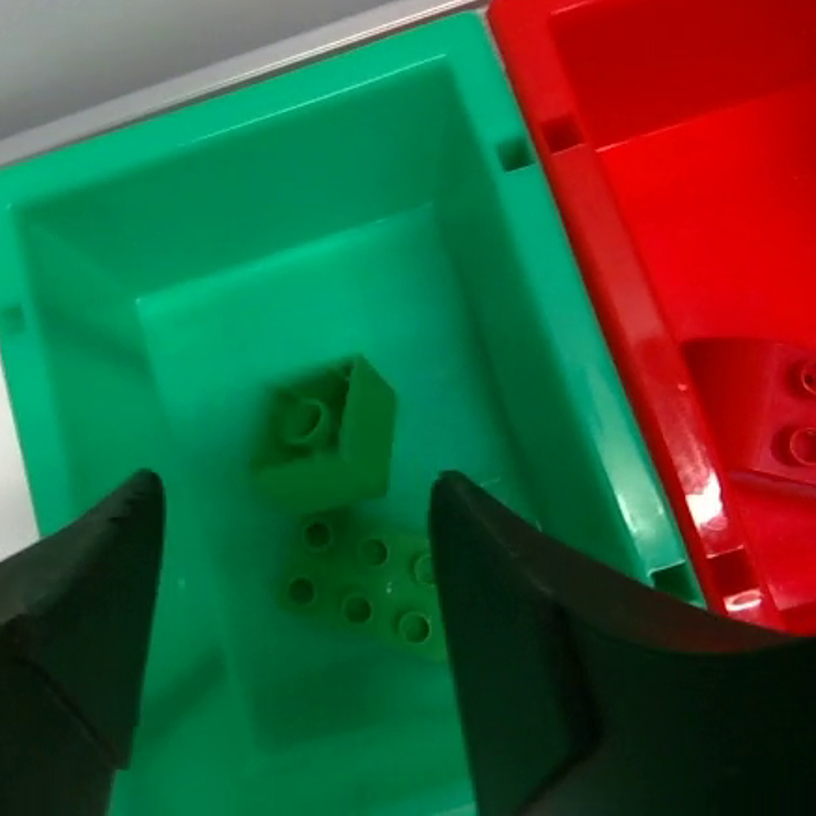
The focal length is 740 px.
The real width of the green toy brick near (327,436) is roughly 0.036 m.
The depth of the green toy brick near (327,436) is 0.189 m.
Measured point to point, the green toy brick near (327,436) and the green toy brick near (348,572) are 0.042 m apart.
